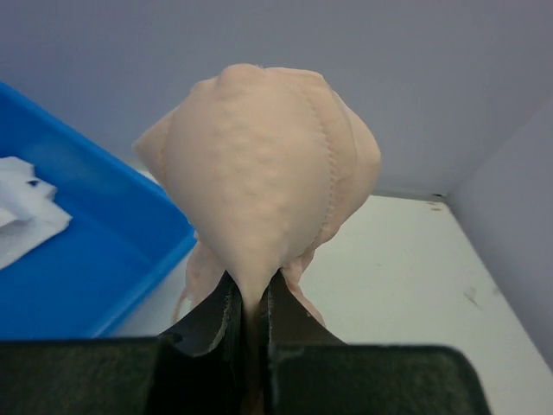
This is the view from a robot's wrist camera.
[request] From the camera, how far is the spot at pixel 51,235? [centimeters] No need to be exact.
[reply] approximately 45 centimeters
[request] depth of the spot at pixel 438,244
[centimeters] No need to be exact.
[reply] approximately 74 centimeters
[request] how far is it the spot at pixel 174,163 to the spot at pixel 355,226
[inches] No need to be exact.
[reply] approximately 24 inches
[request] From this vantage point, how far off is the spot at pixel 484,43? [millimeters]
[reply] approximately 557 millimeters
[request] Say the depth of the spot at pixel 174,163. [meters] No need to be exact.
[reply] approximately 0.12 meters
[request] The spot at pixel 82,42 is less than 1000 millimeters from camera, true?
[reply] yep
